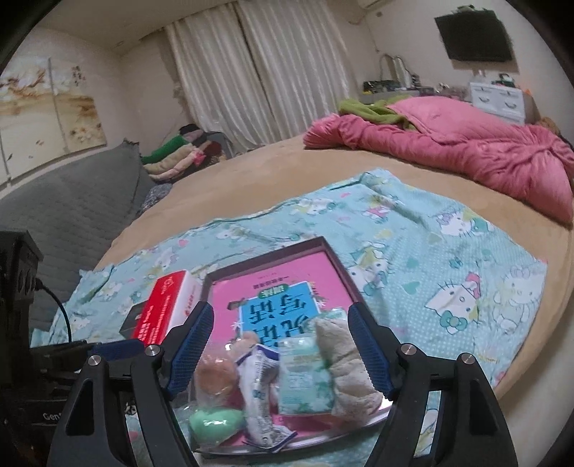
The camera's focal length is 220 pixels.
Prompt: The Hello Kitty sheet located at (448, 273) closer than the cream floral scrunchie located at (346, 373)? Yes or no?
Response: No

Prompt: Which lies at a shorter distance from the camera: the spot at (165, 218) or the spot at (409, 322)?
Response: In this photo, of the spot at (165, 218) and the spot at (409, 322), the one closer to the camera is the spot at (409, 322).

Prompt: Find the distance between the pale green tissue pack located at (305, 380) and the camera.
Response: The camera is separated from the pale green tissue pack located at (305, 380) by 16.7 cm.

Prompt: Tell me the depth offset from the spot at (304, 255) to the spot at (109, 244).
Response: Subtracting the depth of the spot at (304, 255) from that of the spot at (109, 244) gives 55.1 cm.

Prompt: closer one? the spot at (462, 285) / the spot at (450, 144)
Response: Measured from the camera, the closer of the spot at (462, 285) and the spot at (450, 144) is the spot at (462, 285).

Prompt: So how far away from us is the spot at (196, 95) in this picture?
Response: The camera is separated from the spot at (196, 95) by 214.2 cm.

